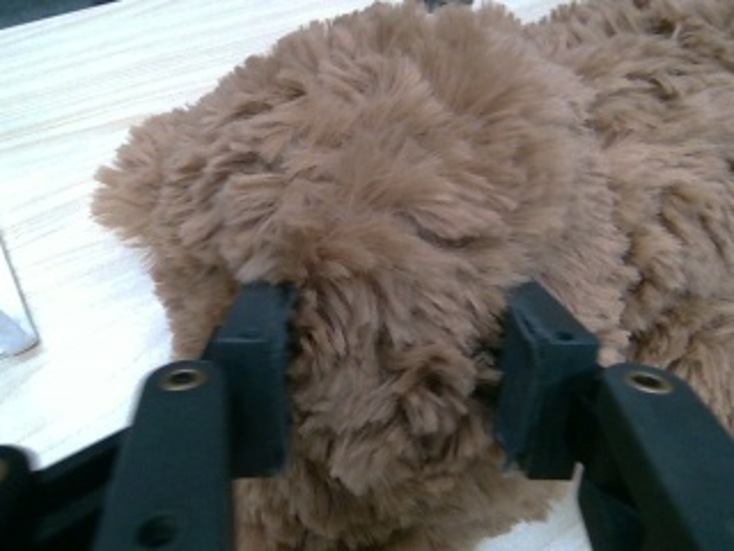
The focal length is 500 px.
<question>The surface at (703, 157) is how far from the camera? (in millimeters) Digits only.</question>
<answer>105</answer>
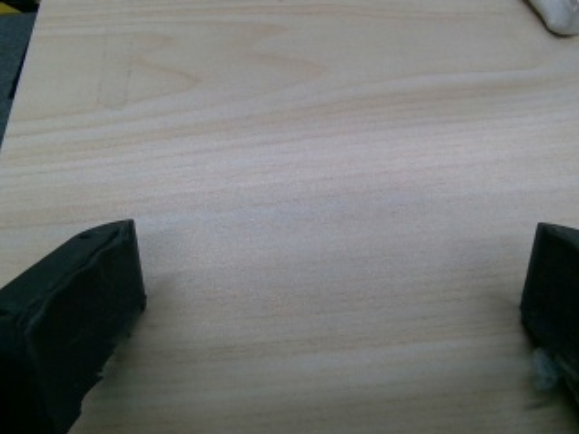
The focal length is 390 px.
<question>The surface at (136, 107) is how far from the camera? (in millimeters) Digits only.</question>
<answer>126</answer>
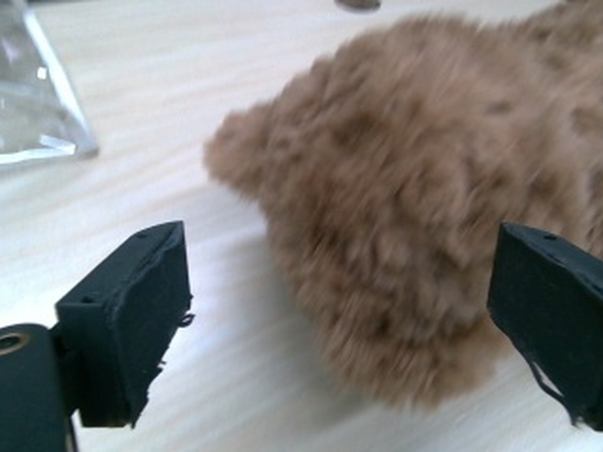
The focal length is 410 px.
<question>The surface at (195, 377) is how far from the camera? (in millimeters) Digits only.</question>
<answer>187</answer>
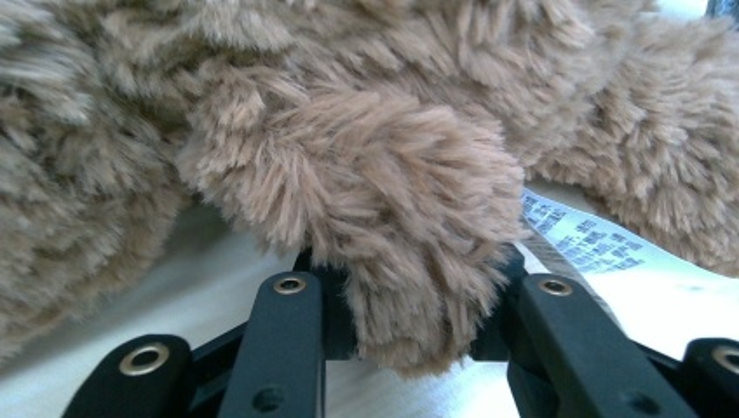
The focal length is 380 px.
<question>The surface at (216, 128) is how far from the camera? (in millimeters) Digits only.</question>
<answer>78</answer>
